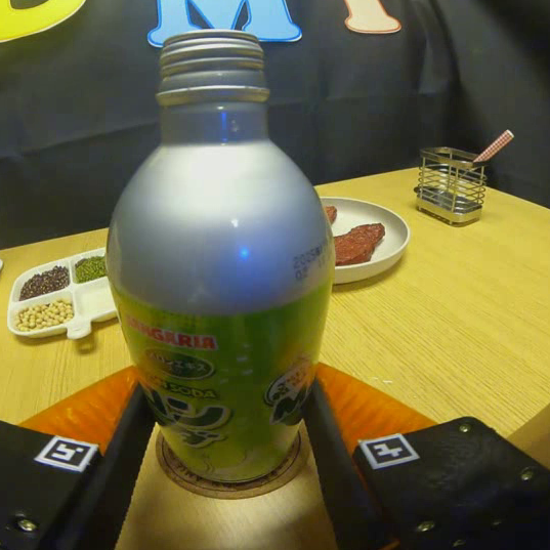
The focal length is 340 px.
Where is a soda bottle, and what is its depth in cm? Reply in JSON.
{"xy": [220, 261], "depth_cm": 7.2}
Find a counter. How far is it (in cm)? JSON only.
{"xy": [487, 312], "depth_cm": 21.9}
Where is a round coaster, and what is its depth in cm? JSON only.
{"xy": [230, 478], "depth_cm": 11.9}
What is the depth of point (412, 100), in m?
0.701
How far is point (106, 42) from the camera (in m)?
0.475
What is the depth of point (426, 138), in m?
0.759
